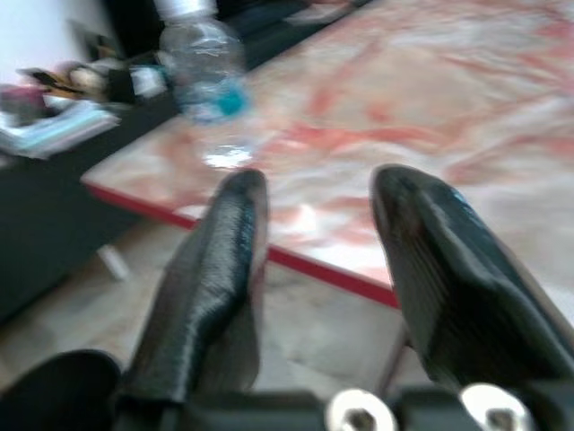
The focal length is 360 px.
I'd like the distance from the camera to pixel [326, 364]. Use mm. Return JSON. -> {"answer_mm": 917}
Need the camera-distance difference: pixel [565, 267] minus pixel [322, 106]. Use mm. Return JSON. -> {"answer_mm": -212}
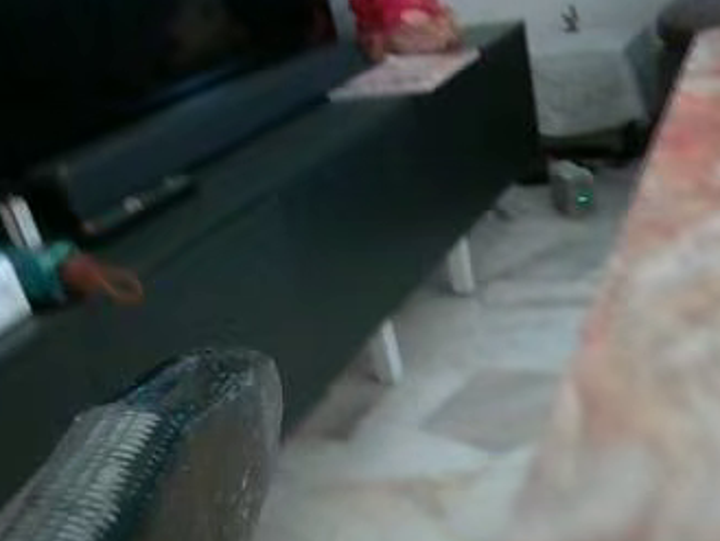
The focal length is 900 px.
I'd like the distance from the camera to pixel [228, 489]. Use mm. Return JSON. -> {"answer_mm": 85}
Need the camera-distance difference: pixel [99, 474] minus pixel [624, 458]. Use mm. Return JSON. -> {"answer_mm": -217}
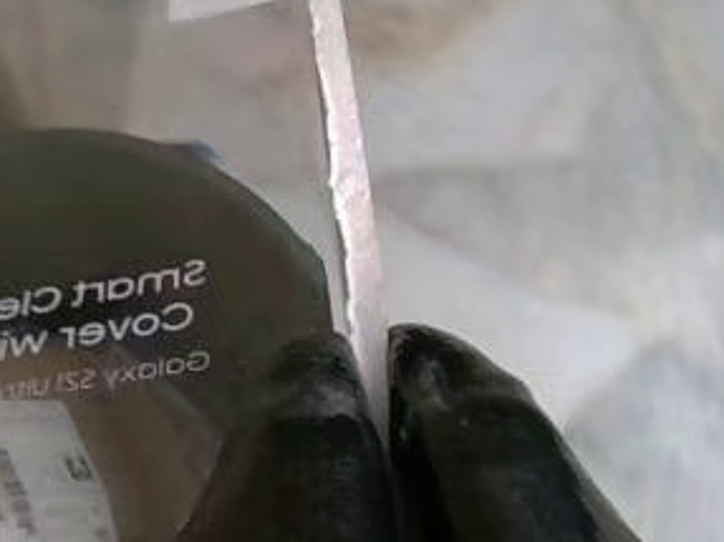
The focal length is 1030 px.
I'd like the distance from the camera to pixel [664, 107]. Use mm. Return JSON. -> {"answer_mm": 834}
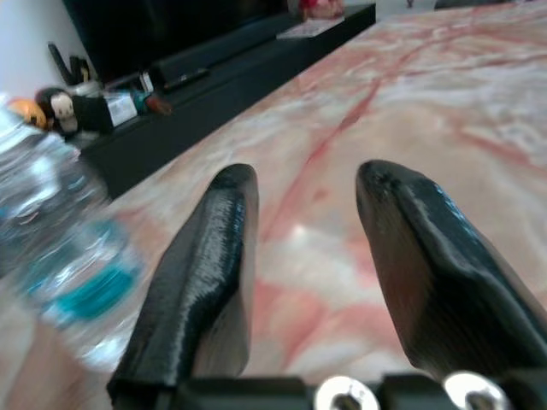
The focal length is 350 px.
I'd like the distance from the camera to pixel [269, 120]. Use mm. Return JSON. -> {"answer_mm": 410}
